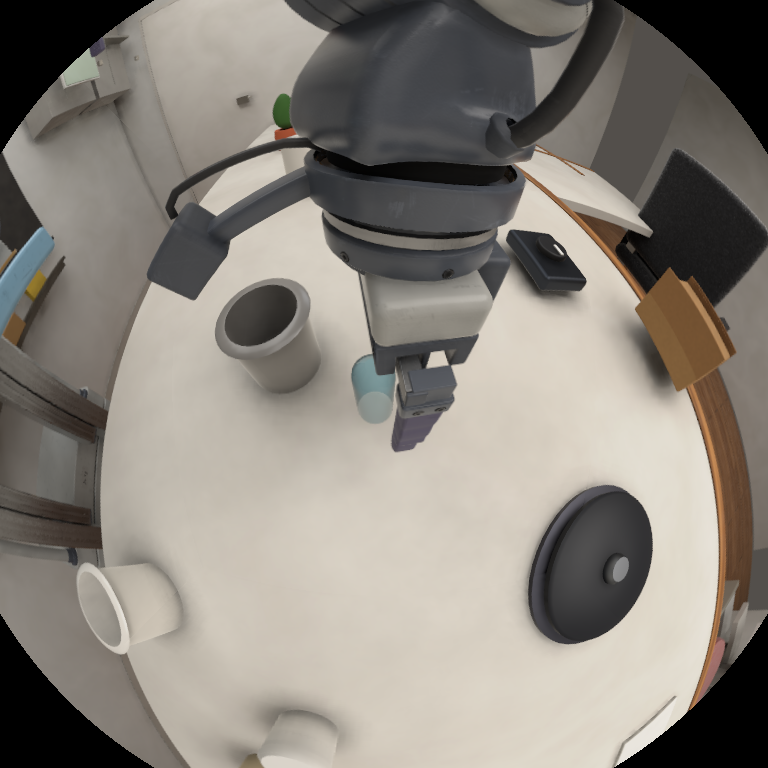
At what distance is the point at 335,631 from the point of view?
0.580 feet

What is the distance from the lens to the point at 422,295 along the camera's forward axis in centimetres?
7.5

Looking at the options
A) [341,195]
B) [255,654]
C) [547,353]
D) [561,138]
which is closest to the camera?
[341,195]

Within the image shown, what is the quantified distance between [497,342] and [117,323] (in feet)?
6.813

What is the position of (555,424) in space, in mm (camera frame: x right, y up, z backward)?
(201, -47, -269)

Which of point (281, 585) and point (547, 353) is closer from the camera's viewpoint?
point (281, 585)

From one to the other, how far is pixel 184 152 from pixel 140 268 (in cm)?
95.1

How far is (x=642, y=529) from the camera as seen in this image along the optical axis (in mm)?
180

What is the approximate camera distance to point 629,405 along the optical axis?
0.915 ft

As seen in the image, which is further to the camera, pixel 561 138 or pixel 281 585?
pixel 561 138

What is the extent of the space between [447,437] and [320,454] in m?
0.128

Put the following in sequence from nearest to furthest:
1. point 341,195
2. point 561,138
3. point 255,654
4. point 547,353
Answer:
point 341,195 < point 255,654 < point 547,353 < point 561,138

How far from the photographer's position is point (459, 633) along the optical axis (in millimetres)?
175

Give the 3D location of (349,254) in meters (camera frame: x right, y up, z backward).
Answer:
(-0.010, 0.039, -0.075)

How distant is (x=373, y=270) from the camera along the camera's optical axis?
0.247 ft

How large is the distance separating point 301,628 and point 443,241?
0.312 metres

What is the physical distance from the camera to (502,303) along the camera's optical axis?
0.346 meters

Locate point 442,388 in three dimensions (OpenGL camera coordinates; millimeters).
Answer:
(21, -2, -95)

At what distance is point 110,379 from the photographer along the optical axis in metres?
1.038

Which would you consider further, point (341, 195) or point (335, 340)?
point (335, 340)

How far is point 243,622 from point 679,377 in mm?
647

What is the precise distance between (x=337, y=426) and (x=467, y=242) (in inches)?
9.05

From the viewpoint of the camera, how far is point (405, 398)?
98mm
